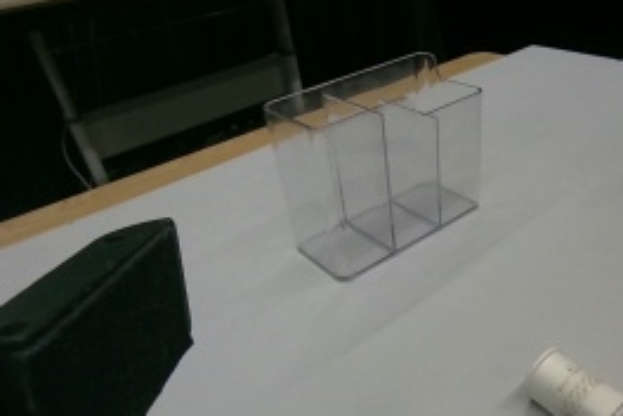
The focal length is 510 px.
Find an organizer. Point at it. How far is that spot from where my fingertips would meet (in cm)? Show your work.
Where the fingertips would meet: pixel (433, 291), depth ≈ 11.2 cm
Organizer: pixel (374, 133), depth ≈ 28.1 cm
Forward = object depth − fingertip depth = 28.1 − 11.2 = 16.9 cm
Right of the fingertips ≈ -1.6 cm
Down from the fingertips ≈ -7.7 cm
Total distance = √(forward² + right² + down²) = √(16.9² + (-1.6)² + (-7.7)²) = 18.6 cm
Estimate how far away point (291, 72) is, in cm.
184.2
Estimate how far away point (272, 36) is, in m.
2.09
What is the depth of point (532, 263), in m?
0.32
